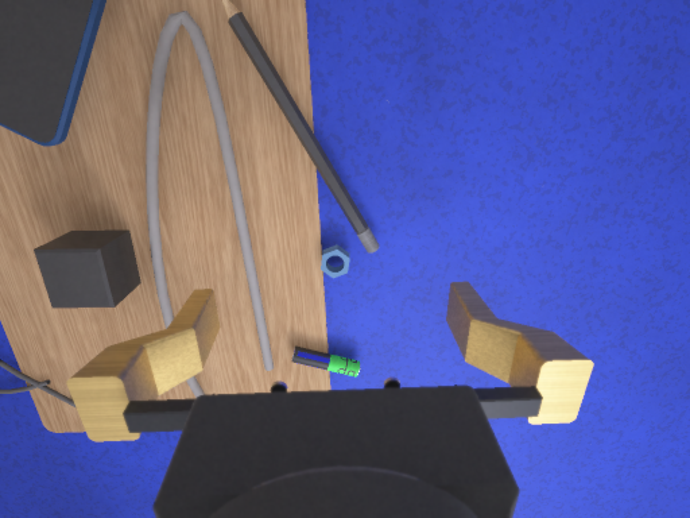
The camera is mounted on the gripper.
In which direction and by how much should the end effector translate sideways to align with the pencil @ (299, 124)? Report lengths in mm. 16 mm left, roughly.
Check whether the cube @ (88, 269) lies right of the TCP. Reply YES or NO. NO
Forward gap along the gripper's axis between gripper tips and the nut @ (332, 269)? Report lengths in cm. Around 5.9 cm to go.
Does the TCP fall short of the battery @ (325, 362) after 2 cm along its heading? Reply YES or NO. YES
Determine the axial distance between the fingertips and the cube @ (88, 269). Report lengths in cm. 3.5 cm along the approach axis.
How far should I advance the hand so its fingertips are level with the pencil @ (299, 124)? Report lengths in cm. That'd be 6.2 cm.
